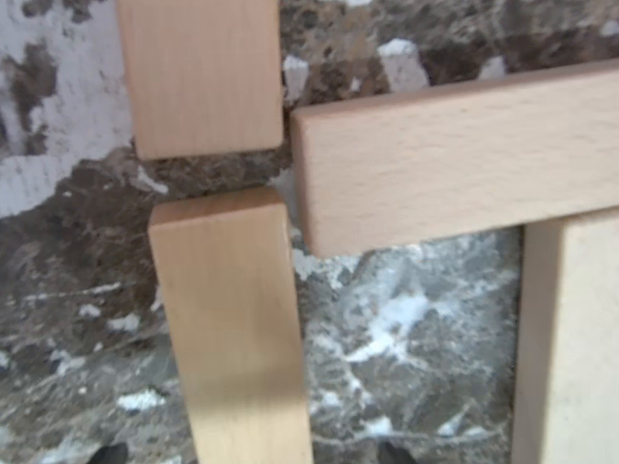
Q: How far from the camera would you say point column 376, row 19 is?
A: ~9.9cm
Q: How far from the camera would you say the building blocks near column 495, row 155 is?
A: ~10.0cm
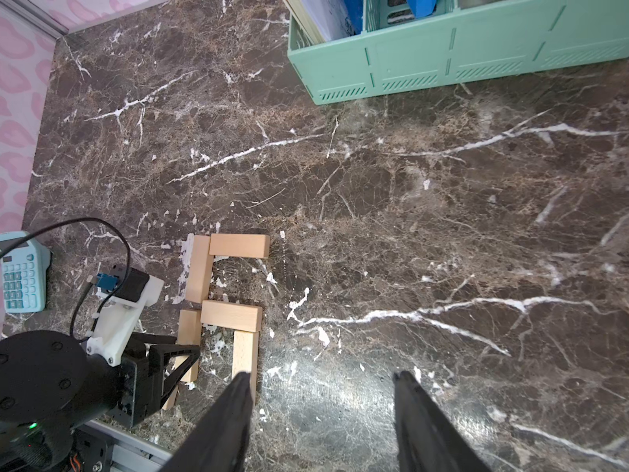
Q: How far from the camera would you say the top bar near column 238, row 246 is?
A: ~37.1cm
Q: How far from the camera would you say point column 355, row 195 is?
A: ~33.3cm
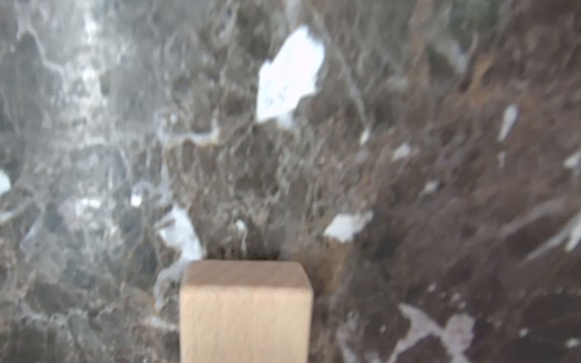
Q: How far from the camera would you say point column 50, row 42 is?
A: ~7.6cm
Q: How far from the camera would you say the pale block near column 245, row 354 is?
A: ~7.7cm
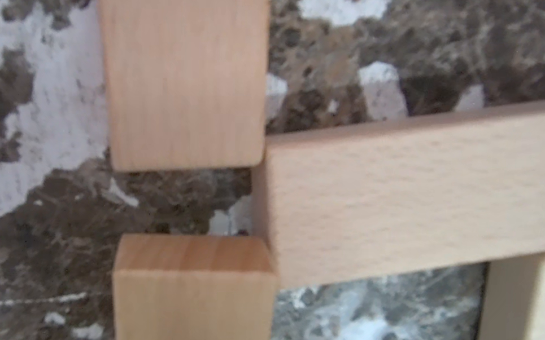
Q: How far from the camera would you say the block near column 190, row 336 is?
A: ~6.8cm
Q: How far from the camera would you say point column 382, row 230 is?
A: ~8.3cm
